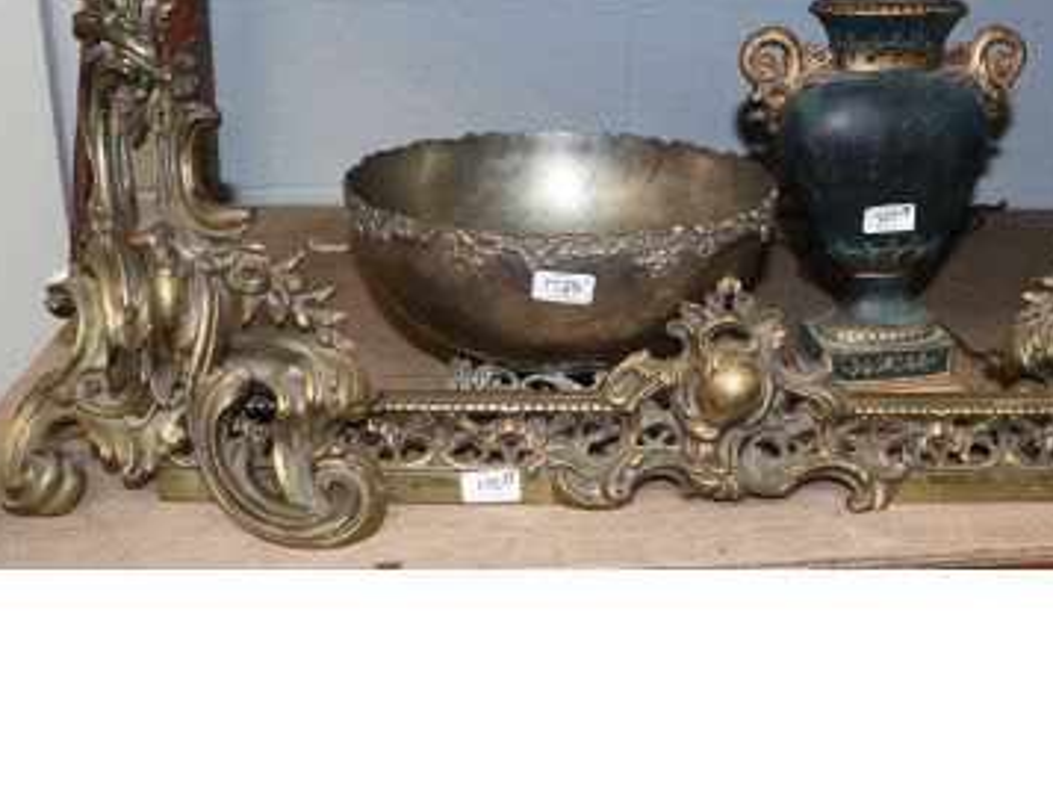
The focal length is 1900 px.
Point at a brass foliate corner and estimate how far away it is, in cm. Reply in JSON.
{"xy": [181, 311], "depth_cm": 145.7}
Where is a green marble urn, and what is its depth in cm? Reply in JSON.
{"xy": [883, 154], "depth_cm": 164.3}
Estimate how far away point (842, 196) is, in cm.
166.9
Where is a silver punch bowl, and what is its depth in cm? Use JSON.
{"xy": [553, 240], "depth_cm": 149.3}
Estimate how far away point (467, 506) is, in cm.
152.5
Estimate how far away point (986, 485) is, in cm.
154.2
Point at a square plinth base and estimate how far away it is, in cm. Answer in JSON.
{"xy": [883, 358], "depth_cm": 172.9}
